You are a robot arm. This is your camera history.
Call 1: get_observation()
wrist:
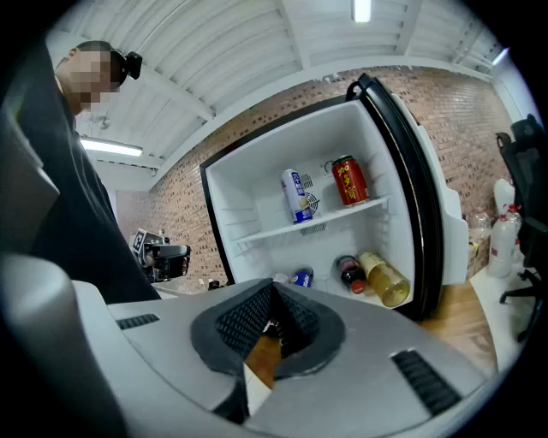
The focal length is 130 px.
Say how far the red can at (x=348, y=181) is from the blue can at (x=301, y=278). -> They're about 12 inches apart.
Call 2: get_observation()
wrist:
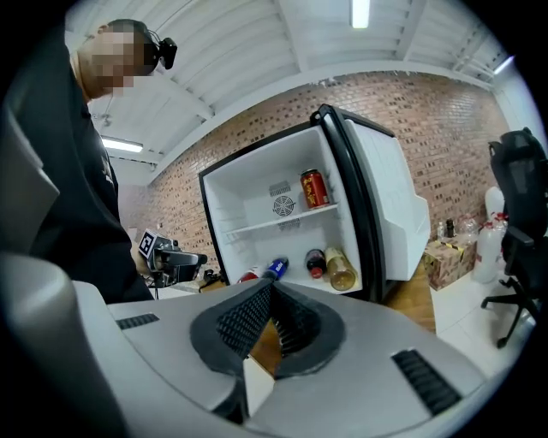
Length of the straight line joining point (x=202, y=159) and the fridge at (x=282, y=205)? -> I get 79 inches.
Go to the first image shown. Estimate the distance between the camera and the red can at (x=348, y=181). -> 12 inches from the camera.
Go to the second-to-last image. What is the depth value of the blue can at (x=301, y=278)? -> It's 15 inches away.
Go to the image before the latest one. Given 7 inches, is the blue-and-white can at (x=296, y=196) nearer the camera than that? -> no
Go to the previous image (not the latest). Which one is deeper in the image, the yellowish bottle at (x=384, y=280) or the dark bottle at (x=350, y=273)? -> Looks like the dark bottle.
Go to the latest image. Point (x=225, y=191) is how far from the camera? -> Estimated at 21 inches.
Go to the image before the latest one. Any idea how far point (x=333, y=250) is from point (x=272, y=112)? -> It's about 73 inches.
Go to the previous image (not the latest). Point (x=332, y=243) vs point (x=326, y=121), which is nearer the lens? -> Point (x=326, y=121), it seems.
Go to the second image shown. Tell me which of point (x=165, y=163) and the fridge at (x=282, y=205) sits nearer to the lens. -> Looks like the fridge at (x=282, y=205).
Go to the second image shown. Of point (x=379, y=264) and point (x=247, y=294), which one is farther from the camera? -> point (x=379, y=264)
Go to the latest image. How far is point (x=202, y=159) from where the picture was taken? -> About 74 inches from the camera.
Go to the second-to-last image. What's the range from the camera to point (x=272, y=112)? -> I'd say 57 inches.
